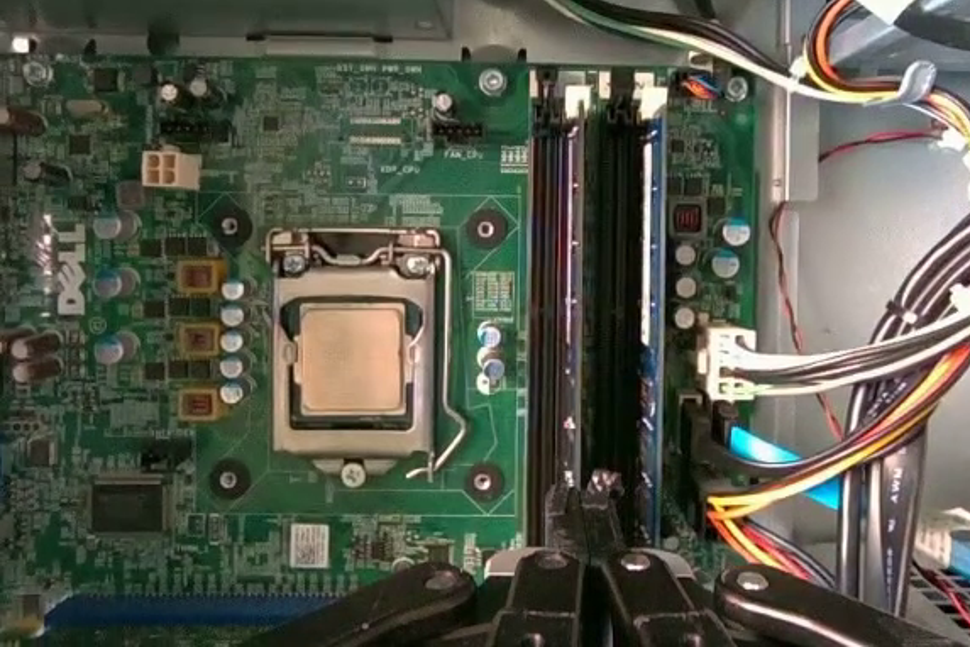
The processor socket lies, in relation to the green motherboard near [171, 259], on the right side of it in the image.
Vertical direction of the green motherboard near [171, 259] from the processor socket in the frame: up
